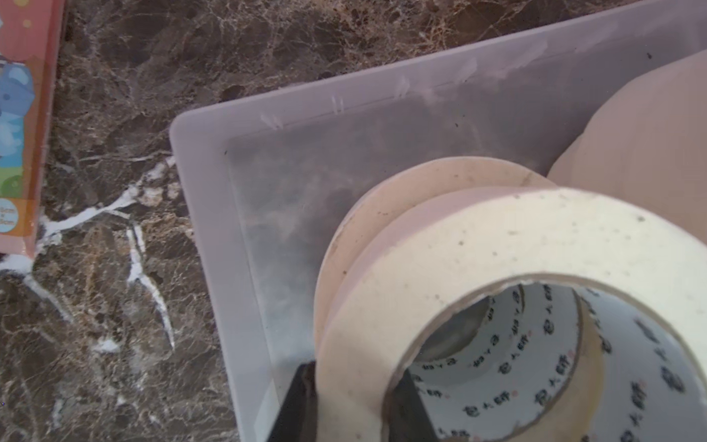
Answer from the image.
Operator: whats closer to the camera the point at (x=579, y=4) or the point at (x=393, y=274)
Robot: The point at (x=393, y=274)
Operator: Please compute the straight-line distance between the point at (x=156, y=216) and the point at (x=91, y=215). No need to be exact. Don't use digits.
Robot: Four centimetres
Operator: Could you estimate how far the point at (x=156, y=216) is from the camera? No need to be exact. Don't use digits.
Robot: Nineteen centimetres
